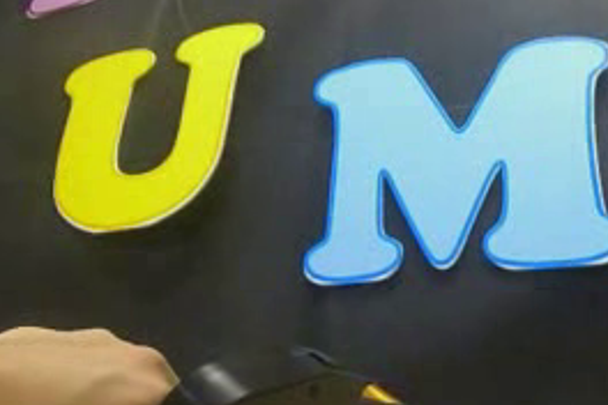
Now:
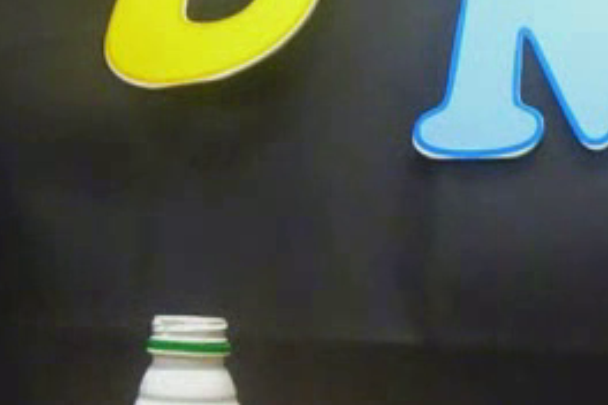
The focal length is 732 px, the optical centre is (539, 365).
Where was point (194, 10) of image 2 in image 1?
[124, 161]
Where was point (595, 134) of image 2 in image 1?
[441, 256]
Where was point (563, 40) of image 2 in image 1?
[413, 178]
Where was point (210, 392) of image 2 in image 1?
out of view
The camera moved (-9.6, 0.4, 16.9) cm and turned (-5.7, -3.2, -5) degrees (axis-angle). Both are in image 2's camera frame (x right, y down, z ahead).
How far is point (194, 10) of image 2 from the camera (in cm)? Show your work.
In image 1: (124, 161)
Lens distortion: too large to triangulate
Depth by eye ≈ 63.5 cm
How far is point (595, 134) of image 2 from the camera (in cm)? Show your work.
In image 1: (441, 256)
Lens distortion: too large to triangulate
Depth by eye ≈ 60.7 cm
